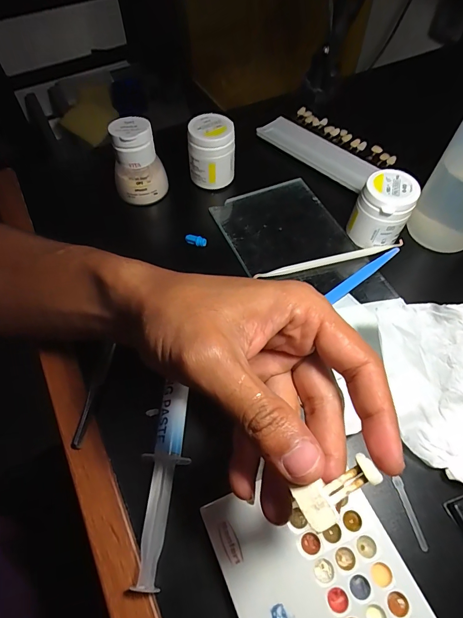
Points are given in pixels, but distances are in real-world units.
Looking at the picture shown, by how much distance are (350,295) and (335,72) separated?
0.303 metres

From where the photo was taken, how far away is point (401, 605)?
18.2cm

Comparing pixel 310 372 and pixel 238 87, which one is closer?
pixel 310 372

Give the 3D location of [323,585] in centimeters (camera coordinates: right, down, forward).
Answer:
(4.9, 14.8, 18.6)

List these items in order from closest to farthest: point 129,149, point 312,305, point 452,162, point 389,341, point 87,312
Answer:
point 312,305 → point 87,312 → point 389,341 → point 452,162 → point 129,149

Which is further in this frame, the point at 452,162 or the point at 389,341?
the point at 452,162

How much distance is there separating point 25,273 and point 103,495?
14.3 cm

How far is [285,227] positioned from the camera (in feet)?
1.107

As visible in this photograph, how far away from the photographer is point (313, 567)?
0.624 feet

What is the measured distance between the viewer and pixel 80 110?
2.313 feet

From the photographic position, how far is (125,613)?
182mm

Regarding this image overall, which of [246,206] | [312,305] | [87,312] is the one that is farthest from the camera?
[246,206]

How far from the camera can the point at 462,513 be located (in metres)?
0.208

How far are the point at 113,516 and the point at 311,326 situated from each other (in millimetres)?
163

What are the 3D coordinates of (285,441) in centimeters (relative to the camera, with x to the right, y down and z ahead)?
(2.0, 5.0, 13.3)

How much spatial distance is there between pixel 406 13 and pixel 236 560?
29.15 inches

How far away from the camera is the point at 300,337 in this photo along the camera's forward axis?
0.169 m

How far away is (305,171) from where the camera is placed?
1.241ft

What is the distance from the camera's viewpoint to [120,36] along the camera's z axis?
80.8cm

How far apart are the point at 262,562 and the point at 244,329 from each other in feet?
0.432

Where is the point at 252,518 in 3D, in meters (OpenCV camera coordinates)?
(0.012, 0.120, 0.200)

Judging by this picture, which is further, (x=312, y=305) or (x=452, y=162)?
(x=452, y=162)
